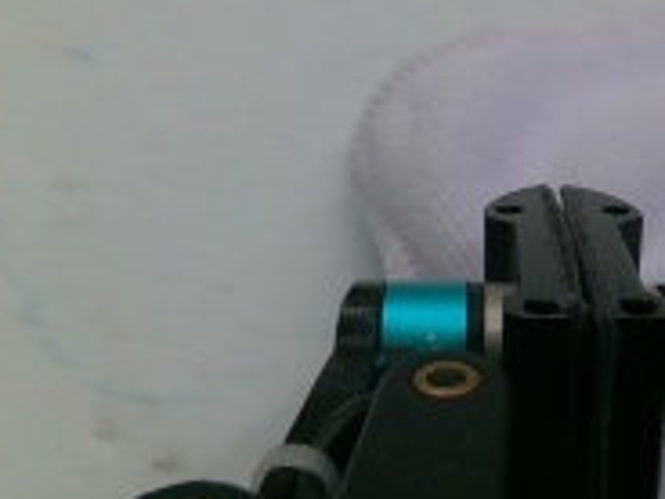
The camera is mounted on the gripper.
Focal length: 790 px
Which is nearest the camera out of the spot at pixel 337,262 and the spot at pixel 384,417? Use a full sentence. When the spot at pixel 337,262 and the spot at pixel 384,417 are compared by distance to the camera, the closer is the spot at pixel 384,417.
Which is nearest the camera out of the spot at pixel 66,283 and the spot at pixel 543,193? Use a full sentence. When the spot at pixel 66,283 and the spot at pixel 543,193 are compared by distance to the camera, the closer is the spot at pixel 543,193.
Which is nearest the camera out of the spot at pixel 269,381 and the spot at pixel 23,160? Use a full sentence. When the spot at pixel 269,381 and the spot at pixel 23,160 are compared by distance to the camera, the closer is the spot at pixel 269,381.
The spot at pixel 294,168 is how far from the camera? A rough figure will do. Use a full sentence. The distance from the camera to the spot at pixel 294,168 is 163mm.
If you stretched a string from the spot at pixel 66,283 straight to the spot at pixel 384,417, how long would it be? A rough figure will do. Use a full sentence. The distance of the spot at pixel 66,283 from the spot at pixel 384,417 is about 112mm.
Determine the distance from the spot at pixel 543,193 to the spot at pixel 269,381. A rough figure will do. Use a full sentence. The 3D distance between the spot at pixel 543,193 and the spot at pixel 269,381 comes to 61mm.
